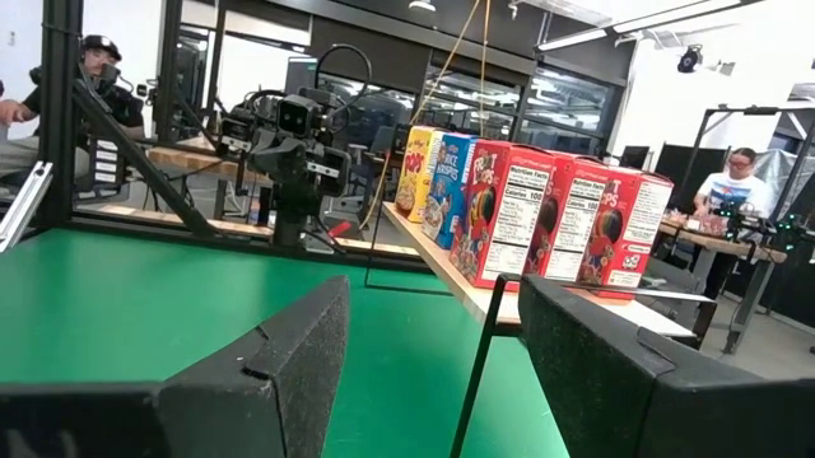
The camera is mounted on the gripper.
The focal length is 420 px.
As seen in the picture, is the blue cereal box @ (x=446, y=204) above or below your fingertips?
The blue cereal box @ (x=446, y=204) appears above the fingertips in the picture.
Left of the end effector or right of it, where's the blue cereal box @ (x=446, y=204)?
Looks like right.
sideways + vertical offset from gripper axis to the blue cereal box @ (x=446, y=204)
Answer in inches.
Go 1.4in to the right and 3.4in down.
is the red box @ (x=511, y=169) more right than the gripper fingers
yes
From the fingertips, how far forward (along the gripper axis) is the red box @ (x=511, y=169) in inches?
Still 9.0in.
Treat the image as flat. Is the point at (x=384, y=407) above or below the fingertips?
The point at (x=384, y=407) appears below the fingertips in the image.
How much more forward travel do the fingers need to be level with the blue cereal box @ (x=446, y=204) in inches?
Still 13.9in.
